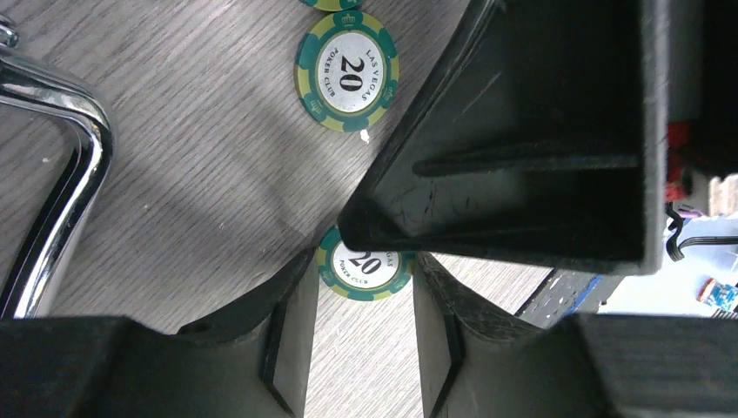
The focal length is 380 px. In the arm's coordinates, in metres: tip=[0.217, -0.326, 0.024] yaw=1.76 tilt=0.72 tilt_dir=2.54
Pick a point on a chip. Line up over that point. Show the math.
Chip: pixel (346, 63)
Going straight down, the gripper lands at: (360, 256)
Gap right in the image ≈ -0.002 m
Gap up in the image ≈ 0.072 m
Image right, in the arm's axes = (cos(yaw), sin(yaw)) = (cos(1.76), sin(1.76)) = (-0.188, 0.982)
Image up, in the arm's axes = (-sin(yaw), cos(yaw)) = (-0.982, -0.188)
Move = gap right × image right + gap up × image up = -0.002 × (-0.188, 0.982) + 0.072 × (-0.982, -0.188) = (-0.070, -0.015) m
Goal = tip + move = (0.217, -0.326) + (-0.070, -0.015) = (0.147, -0.341) m
Distance to move = √((-0.070)² + (-0.015)²) = 0.072 m
Already lined up (within 0.02 m)? 0.072 ≥ 0.02, so no
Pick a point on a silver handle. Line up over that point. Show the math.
Silver handle: pixel (39, 91)
Going straight down, the gripper lands at: (360, 256)
Gap right in the image ≈ -0.083 m
Gap up in the image ≈ 0.067 m
Image right, in the arm's axes = (cos(yaw), sin(yaw)) = (cos(1.76), sin(1.76)) = (-0.188, 0.982)
Image up, in the arm's axes = (-sin(yaw), cos(yaw)) = (-0.982, -0.188)
Move = gap right × image right + gap up × image up = -0.083 × (-0.188, 0.982) + 0.067 × (-0.982, -0.188) = (-0.050, -0.094) m
Goal = tip + move = (0.217, -0.326) + (-0.050, -0.094) = (0.167, -0.420) m
Distance to move = √((-0.050)² + (-0.094)²) = 0.106 m
Already lined up (within 0.02 m)? 0.106 ≥ 0.02, so no
